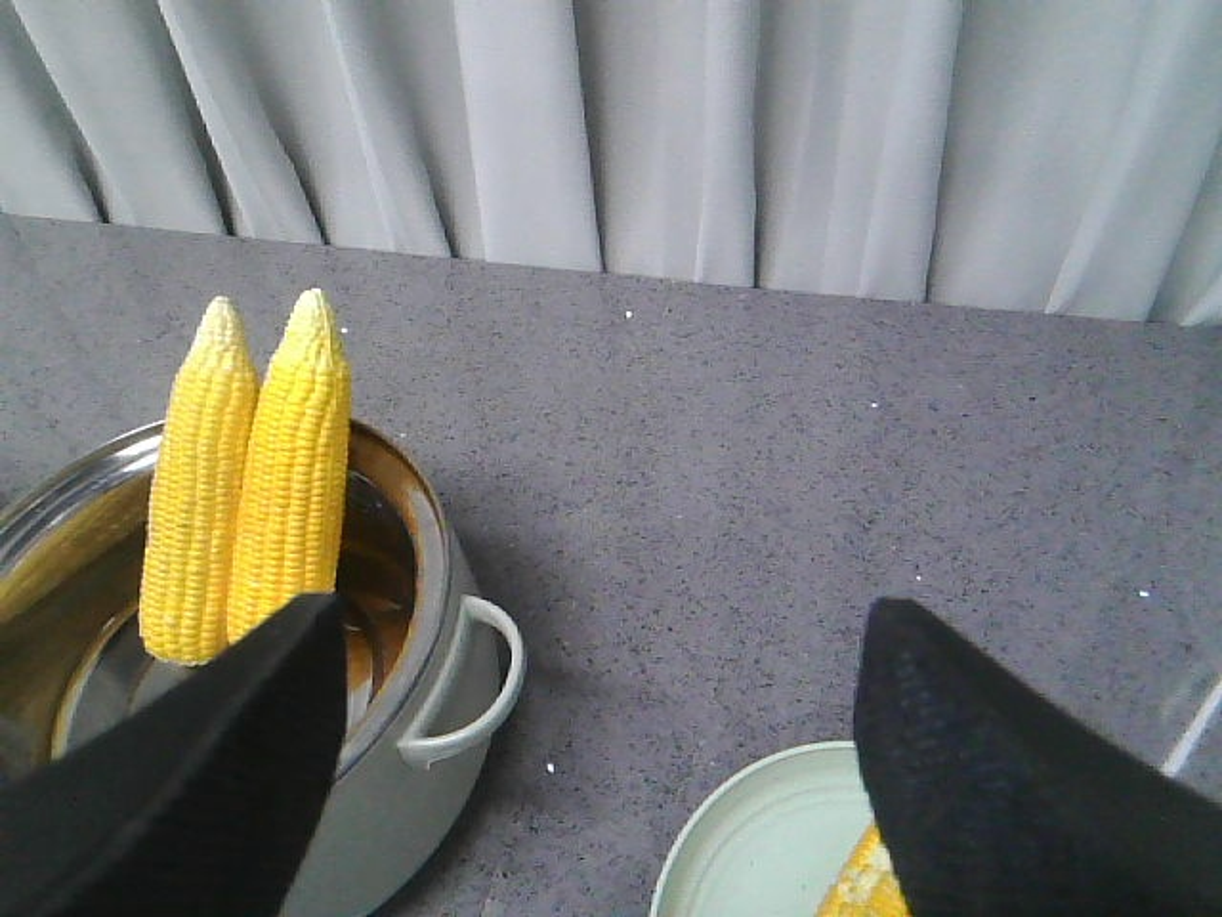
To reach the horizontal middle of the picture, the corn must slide right.
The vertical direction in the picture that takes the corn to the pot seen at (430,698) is down.
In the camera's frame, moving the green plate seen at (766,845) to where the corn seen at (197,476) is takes 0.264 m to the left, 0.169 m up and 0.007 m forward.
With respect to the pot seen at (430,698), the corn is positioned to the left in the frame.
